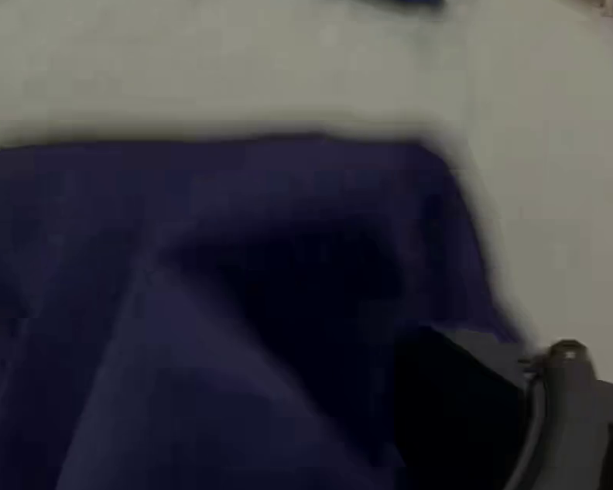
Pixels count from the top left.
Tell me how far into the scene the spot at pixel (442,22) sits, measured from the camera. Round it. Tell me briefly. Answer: The estimated depth of the spot at pixel (442,22) from the camera is 47 cm.
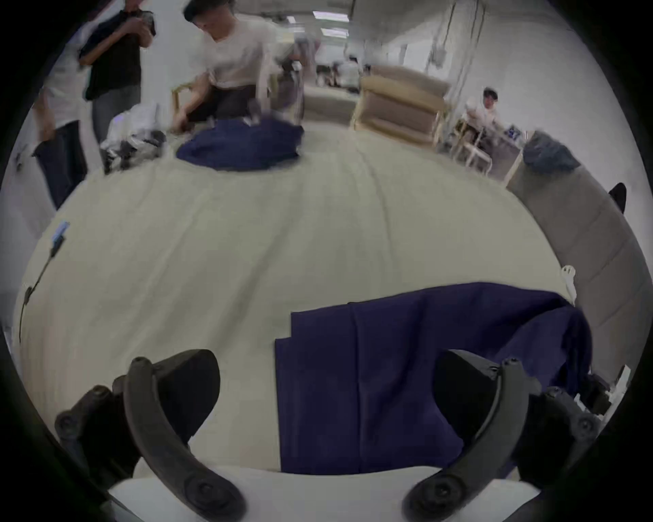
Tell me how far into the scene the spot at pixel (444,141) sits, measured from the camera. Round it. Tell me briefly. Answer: The estimated depth of the spot at pixel (444,141) from the camera is 214 cm.
